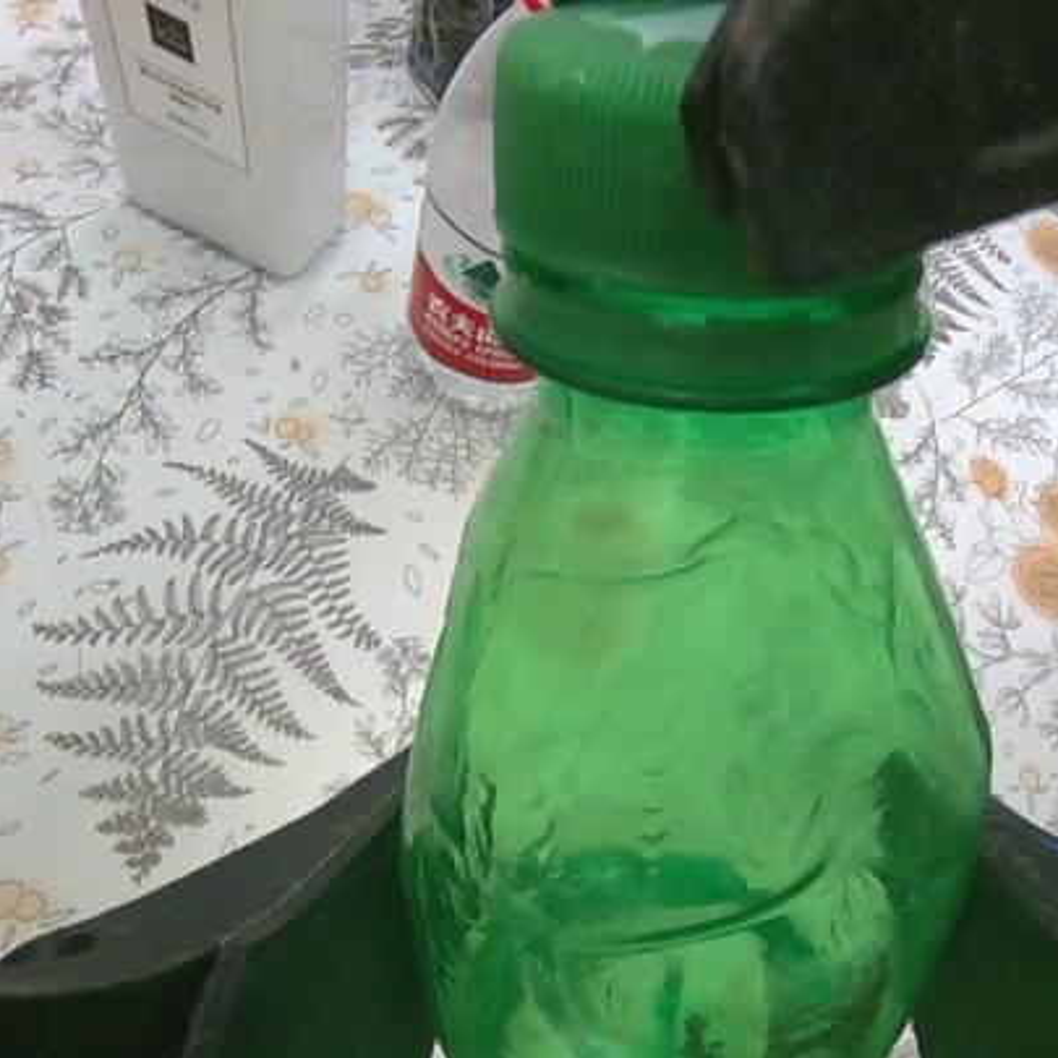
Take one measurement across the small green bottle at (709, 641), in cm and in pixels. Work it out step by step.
Real span ≈ 4.7 cm
Endpoints: (451, 609), (967, 673)
Span in the image = √((967 − 451)² + (673 − 609)²) = 520 px
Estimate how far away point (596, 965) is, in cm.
8.6
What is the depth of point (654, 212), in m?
0.064
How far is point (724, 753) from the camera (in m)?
0.080
